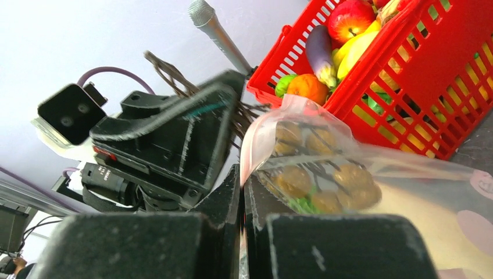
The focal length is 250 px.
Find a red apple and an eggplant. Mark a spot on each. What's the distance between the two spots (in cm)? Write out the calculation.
Red apple: pixel (352, 17), depth ≈ 42.4 cm
Eggplant: pixel (317, 47), depth ≈ 43.7 cm
Gap across the image ≈ 7.2 cm
Depth gap = 43.7 − 42.4 = 1.3 cm
Distance = √(gap across the image² + depth gap²) = √(7.2² + 1.3²) = 7.3 cm
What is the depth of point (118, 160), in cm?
19.8
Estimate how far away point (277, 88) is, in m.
0.498
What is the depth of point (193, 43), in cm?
78.1
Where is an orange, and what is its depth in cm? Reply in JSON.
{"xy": [305, 86], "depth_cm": 41.8}
